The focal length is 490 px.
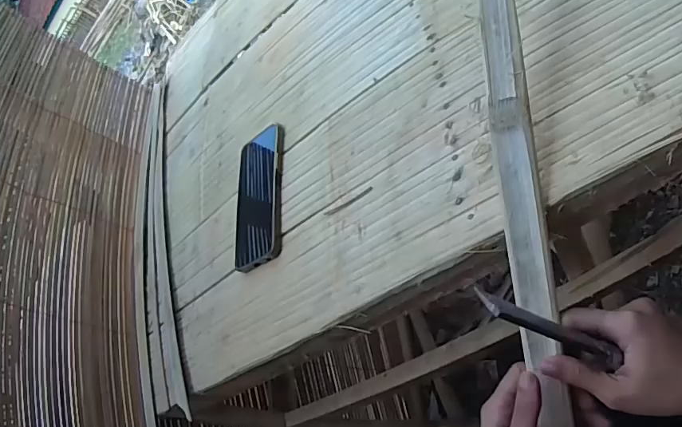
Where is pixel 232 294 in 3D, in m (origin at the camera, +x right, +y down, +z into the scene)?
(-0.137, 0.095, 0.588)

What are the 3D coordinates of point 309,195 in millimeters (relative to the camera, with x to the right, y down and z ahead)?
(-34, -19, 524)

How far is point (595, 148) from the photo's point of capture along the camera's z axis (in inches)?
11.93

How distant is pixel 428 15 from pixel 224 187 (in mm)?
352

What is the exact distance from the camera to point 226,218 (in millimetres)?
636

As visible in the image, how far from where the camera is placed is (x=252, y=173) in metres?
0.598

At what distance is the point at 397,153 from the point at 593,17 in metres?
0.211

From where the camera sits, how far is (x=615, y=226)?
3.520 ft

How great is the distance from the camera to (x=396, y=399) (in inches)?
44.83

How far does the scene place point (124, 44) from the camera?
6291 mm

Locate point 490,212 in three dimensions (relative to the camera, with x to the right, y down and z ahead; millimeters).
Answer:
(111, 0, 351)

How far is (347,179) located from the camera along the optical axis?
0.487m

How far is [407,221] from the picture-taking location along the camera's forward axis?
1.341 ft

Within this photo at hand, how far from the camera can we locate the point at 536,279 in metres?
0.316
